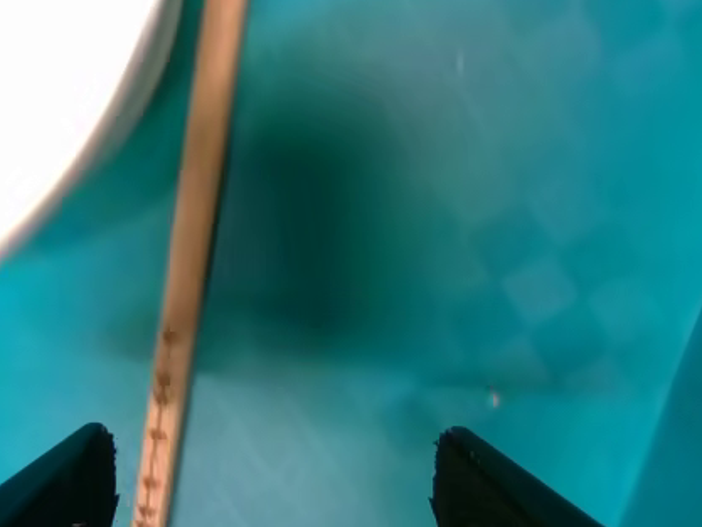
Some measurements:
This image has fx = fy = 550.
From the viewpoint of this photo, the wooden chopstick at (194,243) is 4.2 inches away.
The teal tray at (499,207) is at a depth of 4.3 inches.
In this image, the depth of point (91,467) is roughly 3.1 inches.
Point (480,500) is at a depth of 3.1 inches.
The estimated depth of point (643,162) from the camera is 4.3 inches.
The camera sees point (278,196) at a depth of 4.2 inches.
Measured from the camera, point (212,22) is 3.8 inches away.
